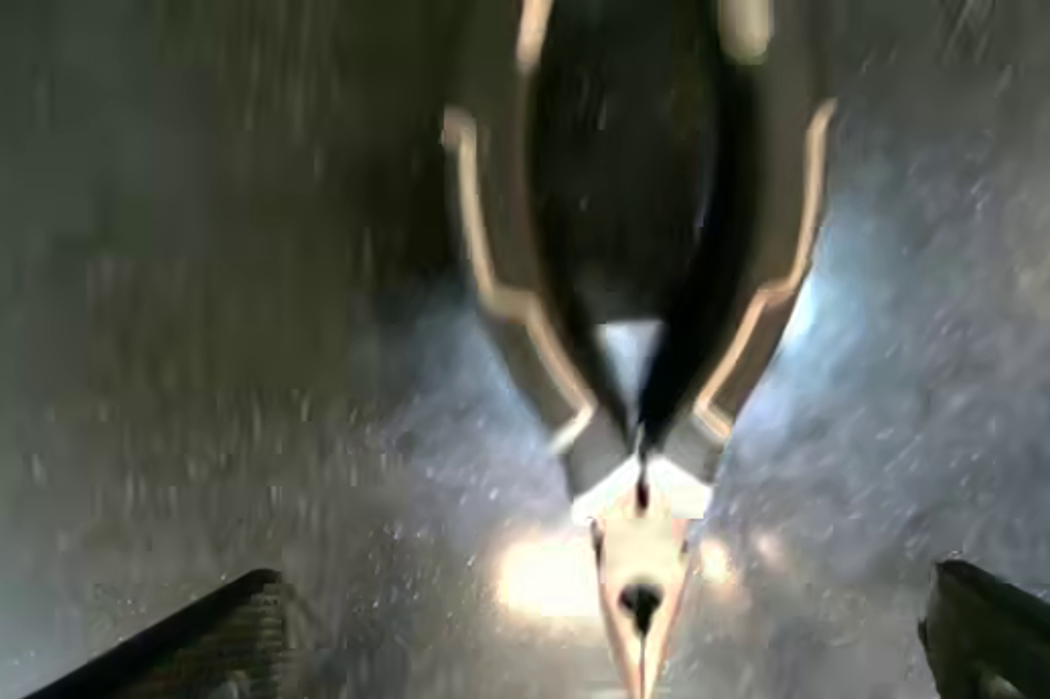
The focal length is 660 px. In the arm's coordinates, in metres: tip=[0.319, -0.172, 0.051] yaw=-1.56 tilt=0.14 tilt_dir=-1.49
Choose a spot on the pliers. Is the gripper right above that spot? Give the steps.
Pliers: at (637, 548)
Spot straight below the gripper: (582, 499)
Offset right in the picture: about 0.011 m
Offset up in the picture: about -0.016 m
Picture right, in the arm's axes = (cos(yaw), sin(yaw)) = (cos(-1.56), sin(-1.56)) = (0.011, -1.000)
Picture up, in the arm's axes = (-sin(yaw), cos(yaw)) = (1.000, 0.011)
Move = offset right * picture right + offset up * picture up = 0.011 * (0.011, -1.000) + (-0.016) * (1.000, 0.011) = (-0.016, -0.011) m
Target = tip + move = (0.319, -0.172) + (-0.016, -0.011) = (0.303, -0.183) m
Distance to move = sqrt((-0.016)^2 + (-0.011)^2) = 0.019 m
Lined up (within 0.02 m)? 0.019 < 0.02, so yes
